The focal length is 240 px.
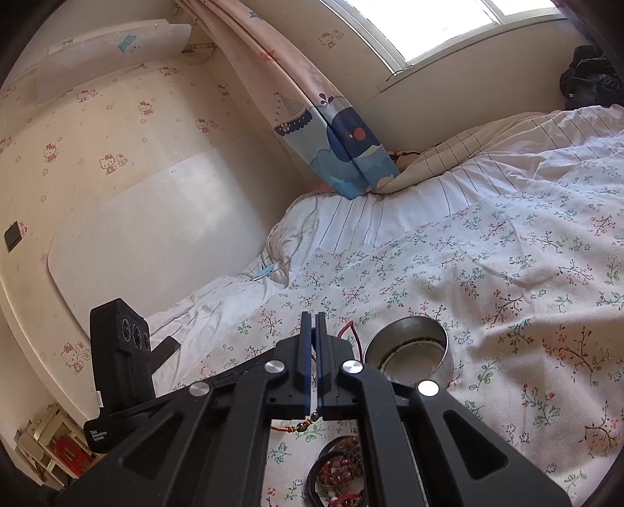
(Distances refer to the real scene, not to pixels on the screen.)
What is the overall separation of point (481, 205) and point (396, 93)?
0.739 metres

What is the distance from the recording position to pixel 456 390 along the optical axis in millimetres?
191

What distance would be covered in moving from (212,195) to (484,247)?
99.4cm

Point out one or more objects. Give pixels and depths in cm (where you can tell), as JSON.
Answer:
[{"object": "tin", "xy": [409, 346], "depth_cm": 27.9}, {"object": "beaded red-and-green cord", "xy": [300, 425]}]

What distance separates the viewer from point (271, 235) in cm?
100.1

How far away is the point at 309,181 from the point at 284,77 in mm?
626

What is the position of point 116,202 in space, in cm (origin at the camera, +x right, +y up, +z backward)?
(-74.5, 22.4, -65.6)

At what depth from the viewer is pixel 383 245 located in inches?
24.66

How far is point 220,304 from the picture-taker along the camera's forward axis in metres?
0.609

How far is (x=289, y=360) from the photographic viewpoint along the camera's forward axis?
0.086 metres

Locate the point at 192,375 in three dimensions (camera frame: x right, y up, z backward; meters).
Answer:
(-0.245, -0.230, -0.401)

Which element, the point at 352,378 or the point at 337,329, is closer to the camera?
the point at 352,378

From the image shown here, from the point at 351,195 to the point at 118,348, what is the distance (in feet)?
3.100

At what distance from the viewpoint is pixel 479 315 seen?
0.243 m

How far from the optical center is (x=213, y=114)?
3.406ft

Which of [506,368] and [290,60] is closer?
[506,368]

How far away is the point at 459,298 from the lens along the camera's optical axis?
0.283m

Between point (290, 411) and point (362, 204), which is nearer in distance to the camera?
point (290, 411)
